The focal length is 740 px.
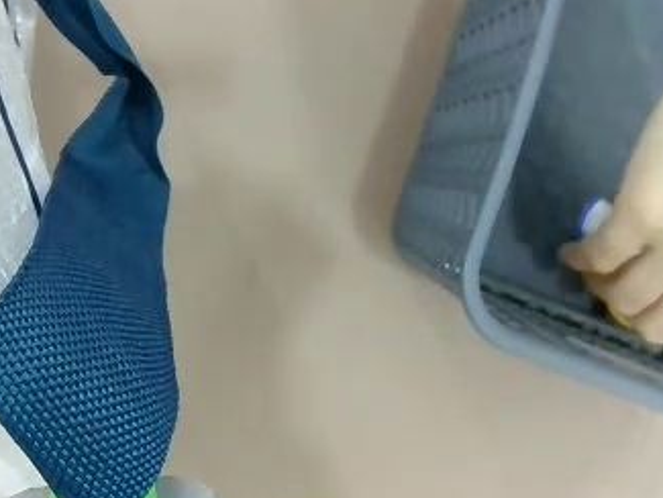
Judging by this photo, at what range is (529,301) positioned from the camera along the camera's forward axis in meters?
0.336

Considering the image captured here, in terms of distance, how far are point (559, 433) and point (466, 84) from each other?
0.189 m

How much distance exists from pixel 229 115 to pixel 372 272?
3.86 inches

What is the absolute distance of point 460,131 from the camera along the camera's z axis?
0.266m

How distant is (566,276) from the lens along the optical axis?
350 mm

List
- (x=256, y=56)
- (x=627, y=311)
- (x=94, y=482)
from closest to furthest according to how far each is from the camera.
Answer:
(x=94, y=482) → (x=627, y=311) → (x=256, y=56)

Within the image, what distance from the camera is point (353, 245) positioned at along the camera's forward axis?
13.65 inches

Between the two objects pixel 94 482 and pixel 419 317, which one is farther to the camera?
pixel 419 317

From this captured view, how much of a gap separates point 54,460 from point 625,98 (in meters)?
0.328

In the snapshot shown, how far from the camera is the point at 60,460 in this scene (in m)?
0.103

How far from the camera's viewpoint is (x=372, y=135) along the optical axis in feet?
1.121

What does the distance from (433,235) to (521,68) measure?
0.073 m

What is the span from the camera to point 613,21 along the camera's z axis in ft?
1.131

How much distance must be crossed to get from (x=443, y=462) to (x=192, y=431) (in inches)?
4.97

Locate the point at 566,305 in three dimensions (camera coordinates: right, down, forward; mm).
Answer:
(112, 26, 343)

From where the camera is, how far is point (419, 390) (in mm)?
356

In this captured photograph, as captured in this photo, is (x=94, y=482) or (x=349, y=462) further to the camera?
(x=349, y=462)

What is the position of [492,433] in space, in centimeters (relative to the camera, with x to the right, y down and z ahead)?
(8.3, 9.1, 36.2)

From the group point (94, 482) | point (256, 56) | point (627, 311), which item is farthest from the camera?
point (256, 56)

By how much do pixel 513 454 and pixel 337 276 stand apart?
0.425 feet

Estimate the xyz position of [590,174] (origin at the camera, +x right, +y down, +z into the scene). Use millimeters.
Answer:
(127, -36, 349)

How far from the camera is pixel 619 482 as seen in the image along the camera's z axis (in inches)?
14.63

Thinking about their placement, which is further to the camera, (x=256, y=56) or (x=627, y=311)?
(x=256, y=56)
